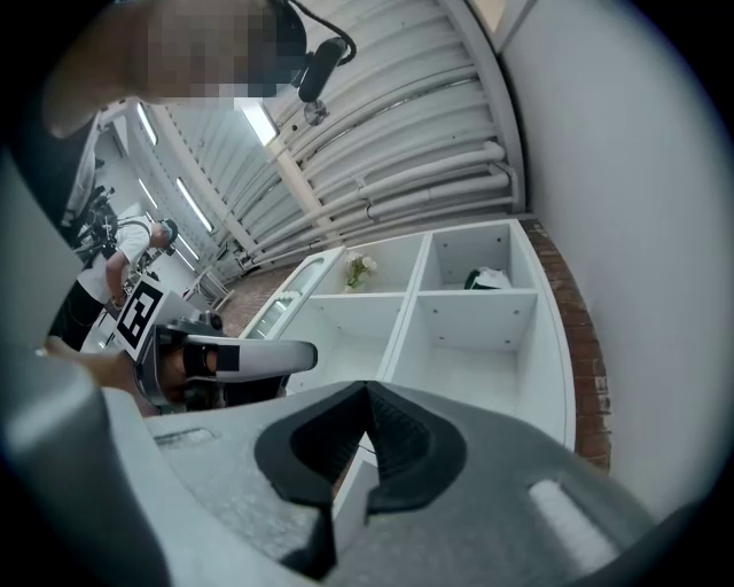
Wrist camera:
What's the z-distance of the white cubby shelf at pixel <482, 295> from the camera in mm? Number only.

325

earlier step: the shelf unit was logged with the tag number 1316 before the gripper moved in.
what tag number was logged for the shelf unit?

1316

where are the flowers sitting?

in a cubby of the shelf unit

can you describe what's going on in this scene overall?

it's a room with a corrugated ceiling, pipes and strip lights, seen through a fisheye camera on a gripper. a shelf unit with a few items in it stands against a brick wall. one person is close to the camera and another is working in the background.

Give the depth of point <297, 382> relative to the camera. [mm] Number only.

580

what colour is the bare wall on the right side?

the wall on the right is a plain pale grey or white.

